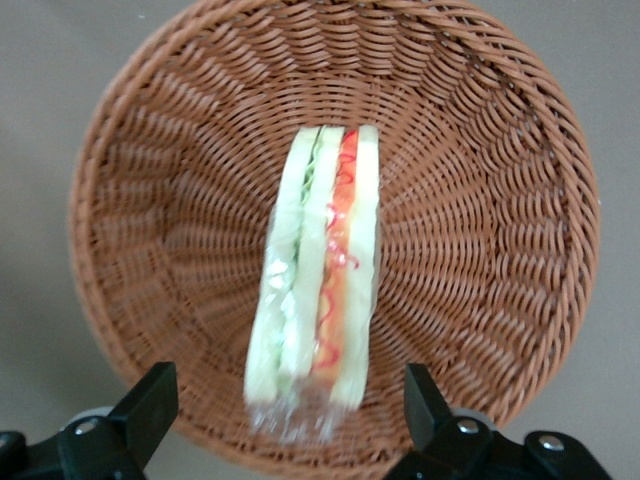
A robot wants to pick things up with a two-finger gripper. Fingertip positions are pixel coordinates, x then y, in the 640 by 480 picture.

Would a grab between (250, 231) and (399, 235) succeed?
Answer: Yes

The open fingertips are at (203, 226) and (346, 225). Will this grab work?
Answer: No

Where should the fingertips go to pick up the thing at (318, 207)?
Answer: [[243, 266], [402, 279]]

